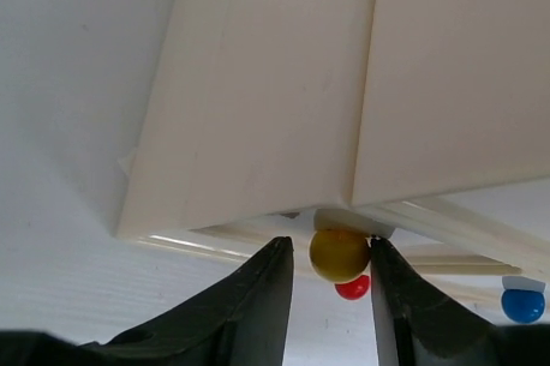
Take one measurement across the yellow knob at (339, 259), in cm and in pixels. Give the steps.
True span ≈ 1.7 cm
Endpoints: (339, 229), (339, 282)
Apparent span = 282 - 229 = 53 px
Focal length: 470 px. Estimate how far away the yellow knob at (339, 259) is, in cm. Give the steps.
Distance from the camera = focal length * true span / apparent span = 470 * 1.7 / 53 = 15.1 cm
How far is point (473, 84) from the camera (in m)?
0.076
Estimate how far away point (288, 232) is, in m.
0.173
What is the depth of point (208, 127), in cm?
15.7
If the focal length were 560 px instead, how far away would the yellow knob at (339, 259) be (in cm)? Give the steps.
Distance from the camera = focal length * true span / apparent span = 560 * 1.7 / 53 = 18.0 cm
